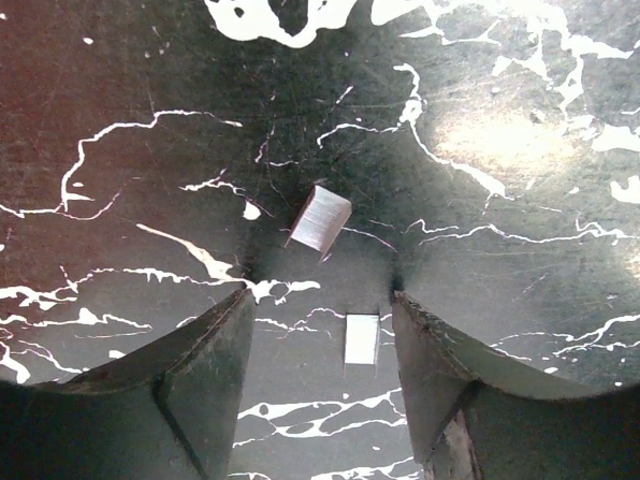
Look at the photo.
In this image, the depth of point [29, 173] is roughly 13.3cm.
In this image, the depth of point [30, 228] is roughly 14.3cm.
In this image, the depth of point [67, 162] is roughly 13.1cm.
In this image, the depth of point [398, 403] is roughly 17.8cm.
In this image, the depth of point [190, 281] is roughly 15.1cm.
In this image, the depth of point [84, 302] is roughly 15.8cm.
